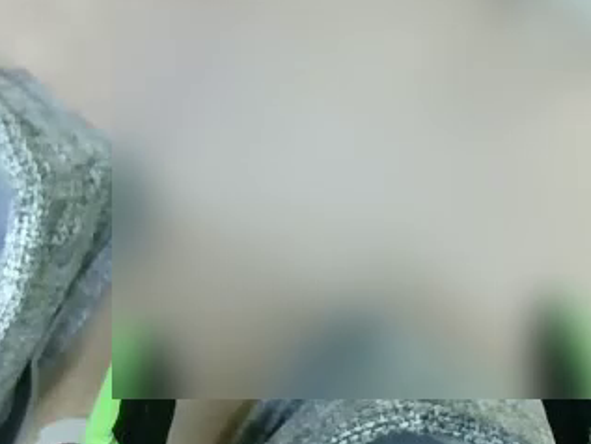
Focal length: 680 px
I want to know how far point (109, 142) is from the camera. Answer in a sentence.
The distance from the camera to point (109, 142) comes out to 244 millimetres.
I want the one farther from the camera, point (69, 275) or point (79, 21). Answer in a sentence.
Between point (69, 275) and point (79, 21), the one lying at greater depth is point (79, 21).
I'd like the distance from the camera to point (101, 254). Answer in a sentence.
The distance between the lens and point (101, 254) is 241 millimetres.
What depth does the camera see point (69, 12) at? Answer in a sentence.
The camera sees point (69, 12) at a depth of 247 millimetres.
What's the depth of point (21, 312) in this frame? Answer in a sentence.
The depth at point (21, 312) is 145 millimetres.
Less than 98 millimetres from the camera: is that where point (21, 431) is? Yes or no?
No
